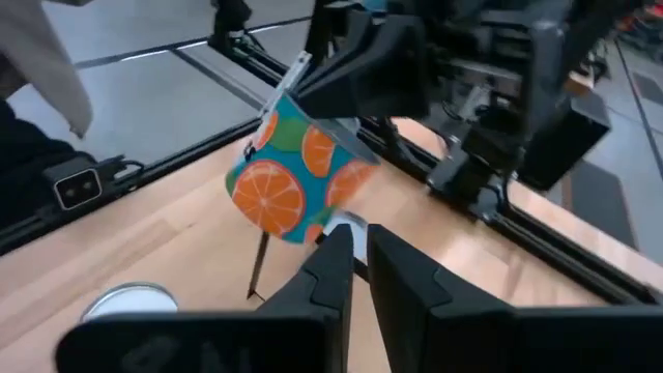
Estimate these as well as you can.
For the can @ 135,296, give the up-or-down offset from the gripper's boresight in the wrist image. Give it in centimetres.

On the wrist cam picture, the can @ 135,296 is away from where the fingers aim, vertically, by 11.6 centimeters down.

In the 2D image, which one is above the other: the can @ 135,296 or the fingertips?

In the 2D image, the fingertips are above the can @ 135,296.

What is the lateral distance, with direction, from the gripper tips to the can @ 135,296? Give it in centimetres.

Measured sideways from the fingers, the position of the can @ 135,296 is 16.1 centimeters to the left.

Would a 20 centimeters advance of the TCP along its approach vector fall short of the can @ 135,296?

no

